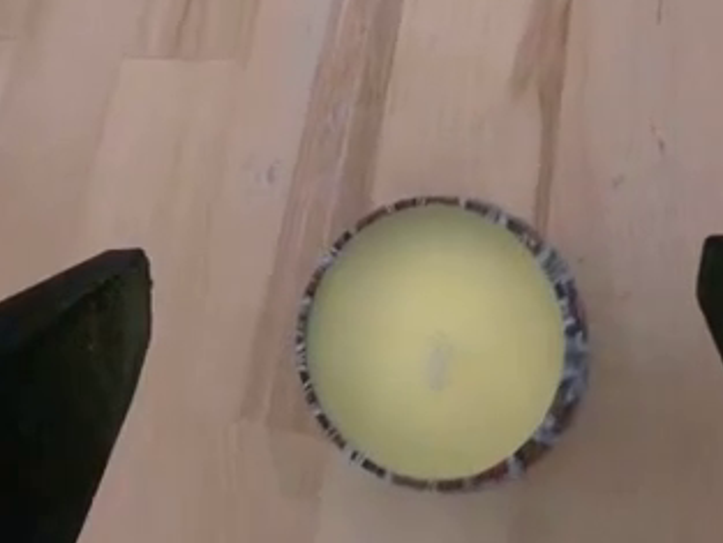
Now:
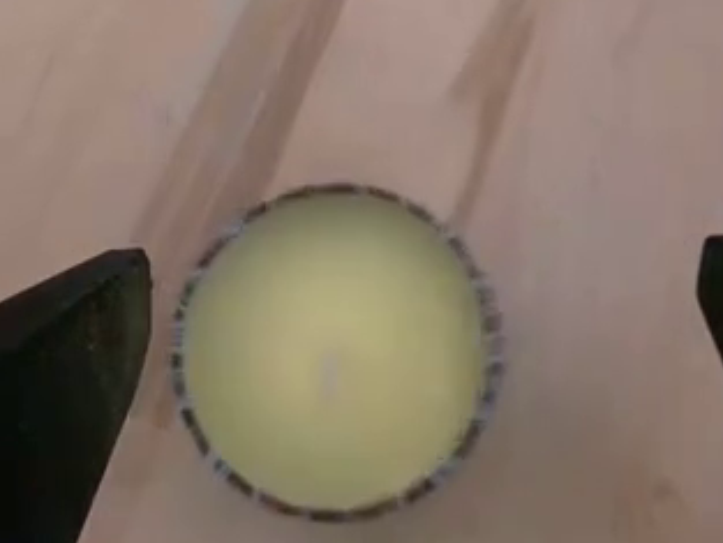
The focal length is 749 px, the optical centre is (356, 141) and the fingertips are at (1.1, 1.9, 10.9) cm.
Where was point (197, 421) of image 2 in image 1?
[331, 423]
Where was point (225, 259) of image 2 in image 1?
[328, 284]
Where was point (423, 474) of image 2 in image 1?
[532, 438]
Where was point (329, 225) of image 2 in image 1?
[405, 237]
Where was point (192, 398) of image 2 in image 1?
[324, 404]
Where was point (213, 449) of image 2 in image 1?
[349, 443]
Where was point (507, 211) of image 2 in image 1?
[581, 193]
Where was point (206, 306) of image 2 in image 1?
[321, 326]
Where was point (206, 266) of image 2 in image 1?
[313, 294]
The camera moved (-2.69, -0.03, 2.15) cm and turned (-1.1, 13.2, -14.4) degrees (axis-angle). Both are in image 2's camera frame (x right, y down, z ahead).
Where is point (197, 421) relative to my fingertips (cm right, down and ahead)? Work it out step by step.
Same point in image 1: (331, 423)
Lens distortion: small
Without the rotation = (331, 423) rotated by (1.1, -13.2, 14.4) degrees = (85, 382)
Parallax in x = 85 - 197 = -112 px
Pixels from centre = 85 - 356 = -271 px
Depth = (focal length · move right - pixels from centre · move ahead) / parallax = (749 · (-2.69) - (-271) · 2.15) / (-112) = (-2014.81 - (-582.65)) / (-112) = -1432.16 / (-112) = 12.8 cm
Right of the camera = (x - centre x) · depth / focal length = (197 - 356) · 12.8 / 749 = -2.7 cm
Down from the camera = (y - centre y) · depth / focal length = (421 - 141) · 12.8 / 749 = 4.8 cm
Offset = (right, down, depth) - fingertips = (-2.7, 4.8, 12.8) - (1.1, 1.9, 10.9) = (-3.8, 2.9, 1.9) cm
If I closed now, would that point be between the fingertips? no
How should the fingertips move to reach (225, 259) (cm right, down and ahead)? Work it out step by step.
Same point in image 1: (328, 284)
Lens distortion: small
Without the rotation = (328, 284) rotated by (1.1, -13.2, 14.4) degrees = (118, 241)
Parallax in x = 118 - 225 = -107 px
Pixels from centre = 118 - 356 = -238 px
Depth = (focal length · move right - pixels from centre · move ahead) / parallax = (749 · (-2.69) - (-238) · 2.15) / (-107) = (-2014.81 - (-511.7)) / (-107) = -1503.11 / (-107) = 14.0 cm
Right of the camera = (x - centre x) · depth / focal length = (225 - 356) · 14.0 / 749 = -2.4 cm
Down from the camera = (y - centre y) · depth / focal length = (259 - 141) · 14.0 / 749 = 2.2 cm
Offset = (right, down, depth) - fingertips = (-2.4, 2.2, 14.0) - (1.1, 1.9, 10.9) = (-3.5, 0.3, 3.1) cm
If I closed now, would that point be between the fingertips? no
